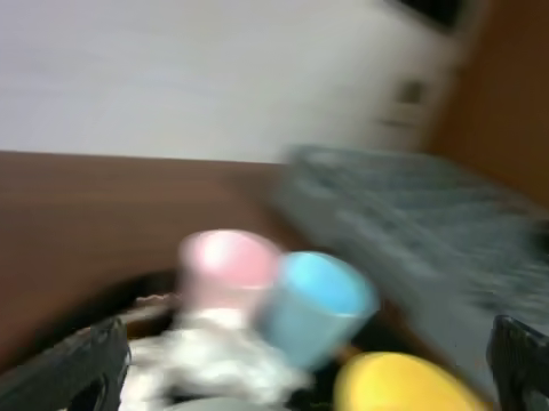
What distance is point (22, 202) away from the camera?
441 millimetres

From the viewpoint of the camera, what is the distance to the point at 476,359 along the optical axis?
0.370 meters

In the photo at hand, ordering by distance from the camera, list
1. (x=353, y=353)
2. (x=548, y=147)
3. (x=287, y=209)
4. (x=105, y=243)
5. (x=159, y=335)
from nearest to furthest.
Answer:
1. (x=159, y=335)
2. (x=353, y=353)
3. (x=105, y=243)
4. (x=287, y=209)
5. (x=548, y=147)

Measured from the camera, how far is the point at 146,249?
0.429m

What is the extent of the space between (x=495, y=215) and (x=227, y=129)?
24.05 inches

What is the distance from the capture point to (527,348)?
0.242ft

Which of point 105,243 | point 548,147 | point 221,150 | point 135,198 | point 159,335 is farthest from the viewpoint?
point 548,147

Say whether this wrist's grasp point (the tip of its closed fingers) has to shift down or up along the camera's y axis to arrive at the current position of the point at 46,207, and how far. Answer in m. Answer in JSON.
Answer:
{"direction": "up", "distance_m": 0.032}

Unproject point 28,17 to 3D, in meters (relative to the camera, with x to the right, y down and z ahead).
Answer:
(-0.297, -0.228, 0.479)

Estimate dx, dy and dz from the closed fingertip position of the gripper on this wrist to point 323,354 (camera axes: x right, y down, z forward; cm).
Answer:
(3.3, 9.3, 21.7)

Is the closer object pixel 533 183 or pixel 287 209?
pixel 287 209

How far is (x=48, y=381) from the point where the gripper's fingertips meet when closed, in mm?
55

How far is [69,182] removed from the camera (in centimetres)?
50.7

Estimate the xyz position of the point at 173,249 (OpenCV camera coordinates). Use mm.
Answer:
(-115, 51, 442)

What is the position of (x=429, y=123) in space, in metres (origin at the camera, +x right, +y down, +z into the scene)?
(0.453, -0.239, 1.043)

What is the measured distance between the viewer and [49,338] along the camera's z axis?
0.289m

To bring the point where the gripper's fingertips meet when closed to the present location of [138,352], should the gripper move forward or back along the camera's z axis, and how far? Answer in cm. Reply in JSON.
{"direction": "forward", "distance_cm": 17.3}

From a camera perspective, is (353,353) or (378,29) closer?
(353,353)

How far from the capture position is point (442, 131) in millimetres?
1013

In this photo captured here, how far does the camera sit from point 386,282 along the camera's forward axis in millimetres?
461

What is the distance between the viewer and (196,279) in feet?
0.932

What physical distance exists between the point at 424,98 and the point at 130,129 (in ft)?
2.471

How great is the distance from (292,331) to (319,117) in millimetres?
601

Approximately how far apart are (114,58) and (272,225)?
1.075ft

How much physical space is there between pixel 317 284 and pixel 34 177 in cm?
38.6

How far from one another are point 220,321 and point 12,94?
0.441m

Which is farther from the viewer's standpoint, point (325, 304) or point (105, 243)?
point (105, 243)
